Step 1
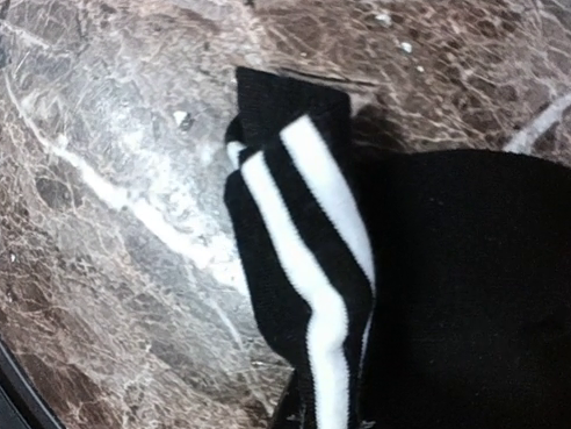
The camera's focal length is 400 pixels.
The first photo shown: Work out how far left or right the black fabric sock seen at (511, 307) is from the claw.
4.2 cm right
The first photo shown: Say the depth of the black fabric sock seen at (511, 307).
~8.3 cm
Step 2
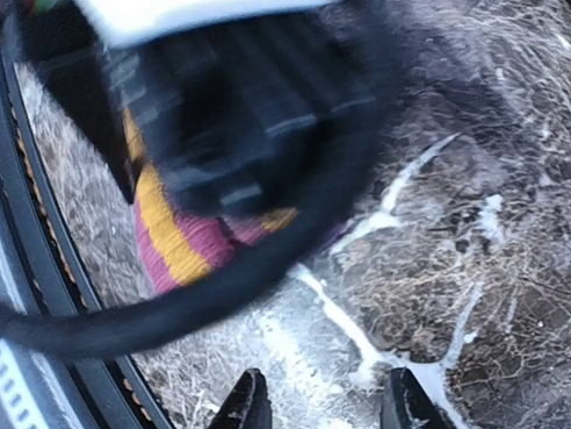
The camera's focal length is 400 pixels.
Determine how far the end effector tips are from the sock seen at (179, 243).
~8.1 cm
